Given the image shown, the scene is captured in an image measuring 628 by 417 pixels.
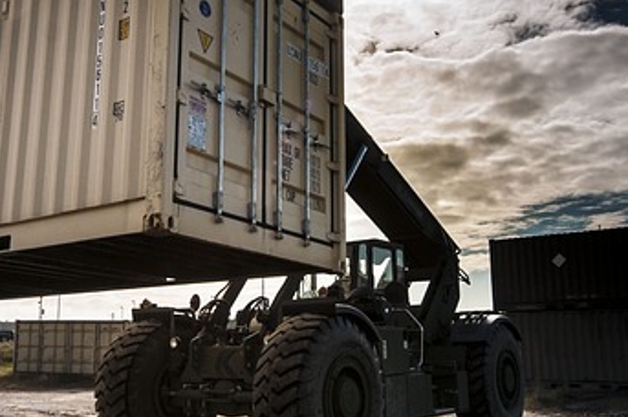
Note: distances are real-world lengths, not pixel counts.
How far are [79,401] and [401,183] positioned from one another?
11569mm

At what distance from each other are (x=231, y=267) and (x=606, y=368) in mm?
13983

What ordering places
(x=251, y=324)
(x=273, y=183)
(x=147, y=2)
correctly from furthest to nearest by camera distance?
(x=251, y=324)
(x=273, y=183)
(x=147, y=2)

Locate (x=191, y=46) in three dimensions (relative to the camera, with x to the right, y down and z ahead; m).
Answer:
(-0.94, -1.24, 5.65)

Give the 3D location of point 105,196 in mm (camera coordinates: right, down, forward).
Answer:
(-1556, -90, 5457)

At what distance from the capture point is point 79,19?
5.96m

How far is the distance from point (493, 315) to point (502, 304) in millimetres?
9326

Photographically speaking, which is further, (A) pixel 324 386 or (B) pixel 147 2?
(A) pixel 324 386

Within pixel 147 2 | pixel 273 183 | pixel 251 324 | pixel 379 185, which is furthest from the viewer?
pixel 379 185

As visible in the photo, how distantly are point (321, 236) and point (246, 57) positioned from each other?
6.17 ft

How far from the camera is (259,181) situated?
6355mm

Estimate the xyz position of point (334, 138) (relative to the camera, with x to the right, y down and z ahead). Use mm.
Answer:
(189, -703, 7537)

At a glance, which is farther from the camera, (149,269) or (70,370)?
(70,370)

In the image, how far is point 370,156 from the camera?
9448 millimetres

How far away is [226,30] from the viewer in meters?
6.09

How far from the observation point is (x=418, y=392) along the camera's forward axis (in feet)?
29.3

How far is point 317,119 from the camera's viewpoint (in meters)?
7.35

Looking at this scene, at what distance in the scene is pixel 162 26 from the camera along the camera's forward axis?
212 inches

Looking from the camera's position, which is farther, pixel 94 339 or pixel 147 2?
pixel 94 339

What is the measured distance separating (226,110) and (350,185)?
156 inches

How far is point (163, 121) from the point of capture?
17.2ft

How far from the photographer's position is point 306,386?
20.6ft

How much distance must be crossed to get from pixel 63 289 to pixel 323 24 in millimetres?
4091
